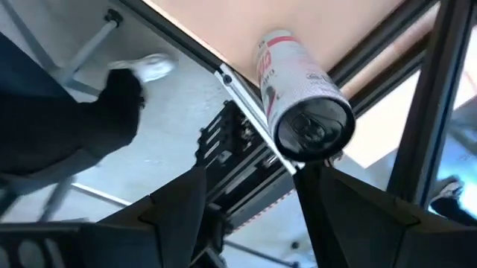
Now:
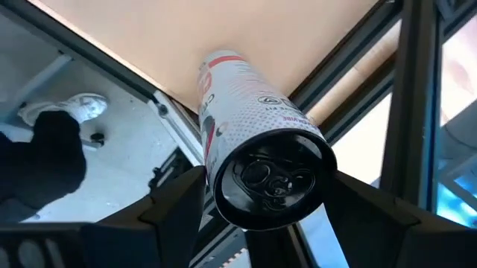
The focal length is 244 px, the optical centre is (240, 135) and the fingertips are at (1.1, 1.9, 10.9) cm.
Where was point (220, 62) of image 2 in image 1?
[277, 42]
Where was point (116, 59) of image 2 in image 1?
[191, 37]
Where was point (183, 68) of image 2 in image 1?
[245, 44]
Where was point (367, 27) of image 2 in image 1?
[406, 9]
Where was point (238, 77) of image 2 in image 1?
[291, 56]
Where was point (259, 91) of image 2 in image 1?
[307, 69]
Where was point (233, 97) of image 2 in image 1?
[288, 73]
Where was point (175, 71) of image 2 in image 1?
[238, 47]
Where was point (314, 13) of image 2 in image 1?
out of view
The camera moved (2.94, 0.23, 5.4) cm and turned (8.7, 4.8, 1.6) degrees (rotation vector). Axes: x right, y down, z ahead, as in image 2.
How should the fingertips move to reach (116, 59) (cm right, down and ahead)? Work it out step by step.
Match in image 1: (191, 37)
Lens distortion: small
Corrected for the turn = (191, 37) rotated by (-8.7, -4.8, -1.6) degrees = (170, 78)
Shift in x = 170 - 116 = 54 px
Pixels from centre = 170 - 240 = -70 px
Depth = (focal length * move right - pixels from centre * move ahead) / shift = (244 * 2.94 - (-70) * 5.4) / 54 = (717.36 - (-378)) / 54 = 1095.36 / 54 = 20.3 cm
Right of the camera = (x - centre x) * depth / focal length = (116 - 240) * 20.3 / 244 = -10.3 cm
Down from the camera = (y - centre y) * depth / focal length = (59 - 135) * 20.3 / 244 = -6.3 cm
Offset = (right, down, depth) - fingertips = (-10.3, -6.3, 20.3) - (1.1, 1.9, 10.9) = (-11.4, -8.2, 9.4) cm
If I closed now, would that point be between the fingertips? no
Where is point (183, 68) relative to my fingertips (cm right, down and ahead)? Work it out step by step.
Match in image 1: (245, 44)
Lens distortion: small
Corrected for the turn = (245, 44) rotated by (-8.7, -4.8, -1.6) degrees = (223, 84)
Shift in x = 223 - 183 = 40 px
Pixels from centre = 223 - 240 = -17 px
Depth = (focal length * move right - pixels from centre * move ahead) / shift = (244 * 2.94 - (-17) * 5.4) / 40 = (717.36 - (-91.8)) / 40 = 809.16 / 40 = 20.2 cm
Right of the camera = (x - centre x) * depth / focal length = (183 - 240) * 20.2 / 244 = -4.7 cm
Down from the camera = (y - centre y) * depth / focal length = (68 - 135) * 20.2 / 244 = -5.5 cm
Offset = (right, down, depth) - fingertips = (-4.7, -5.5, 20.2) - (1.1, 1.9, 10.9) = (-5.8, -7.4, 9.3) cm
If I closed now, would that point be between the fingertips? no
